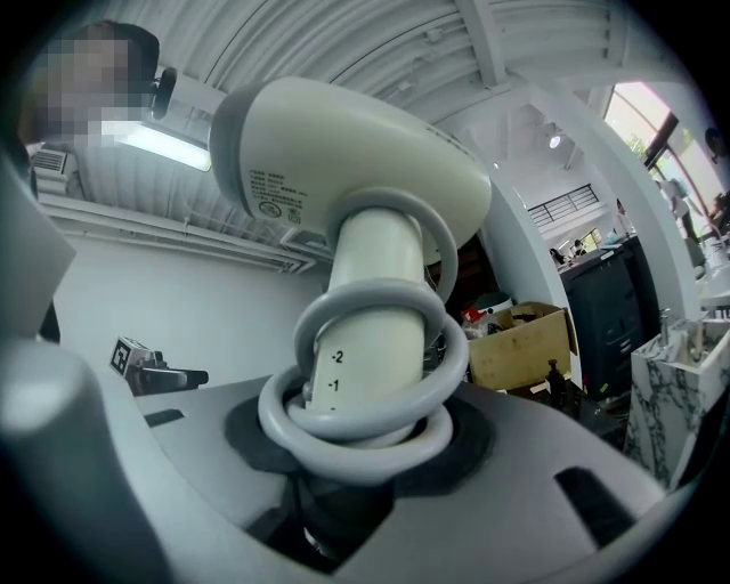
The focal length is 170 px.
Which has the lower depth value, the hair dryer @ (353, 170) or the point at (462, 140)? The hair dryer @ (353, 170), by the look of it.
